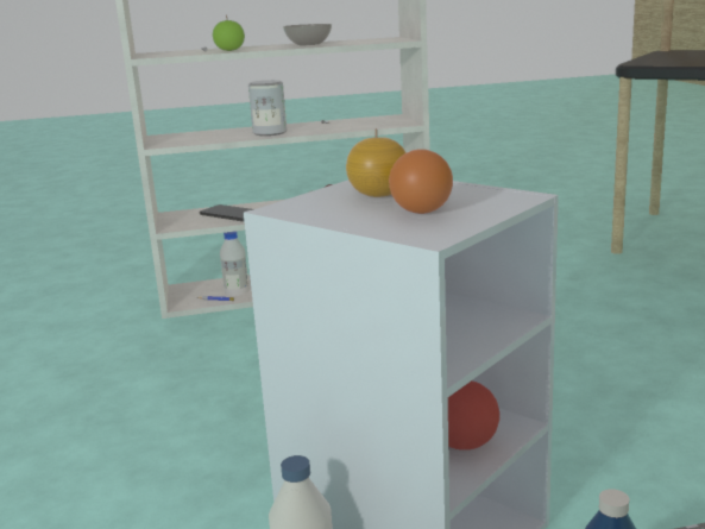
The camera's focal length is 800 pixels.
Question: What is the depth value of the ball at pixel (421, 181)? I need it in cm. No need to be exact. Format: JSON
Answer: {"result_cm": 79}

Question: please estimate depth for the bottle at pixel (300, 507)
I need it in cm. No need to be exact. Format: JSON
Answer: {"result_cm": 82}

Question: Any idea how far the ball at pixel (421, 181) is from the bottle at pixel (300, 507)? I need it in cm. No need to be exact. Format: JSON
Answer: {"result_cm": 35}

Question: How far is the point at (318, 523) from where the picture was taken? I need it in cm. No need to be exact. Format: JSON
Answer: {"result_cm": 83}

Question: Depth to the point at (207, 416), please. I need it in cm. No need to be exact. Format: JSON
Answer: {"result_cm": 133}

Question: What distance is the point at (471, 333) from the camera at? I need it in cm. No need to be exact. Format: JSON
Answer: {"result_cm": 88}

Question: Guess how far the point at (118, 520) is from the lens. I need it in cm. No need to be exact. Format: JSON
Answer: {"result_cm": 109}

